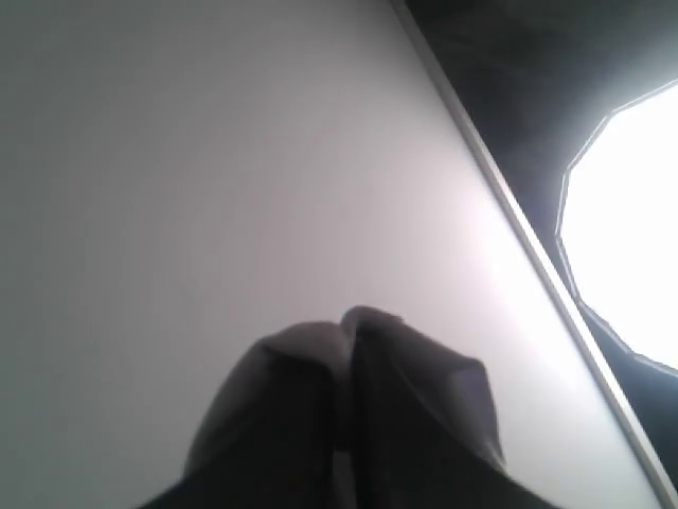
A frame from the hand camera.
The photo places pixel (551, 329) at a depth of 1.4 meters.
Between pixel (504, 456) and pixel (658, 223), the object deeper in the scene is pixel (658, 223).
The distance from the camera to pixel (96, 252) is 0.7 meters.
Pixel (564, 454) is at a depth of 1.2 meters.
The segment joining pixel (658, 223) and pixel (504, 456) has a length of 0.9 meters.
Pixel (334, 171) sits 1.2 meters from the camera.
The 3D distance between pixel (551, 329) and pixel (334, 171) comes to 0.8 meters.
In camera coordinates, pixel (317, 99) has a depth of 1.3 meters.
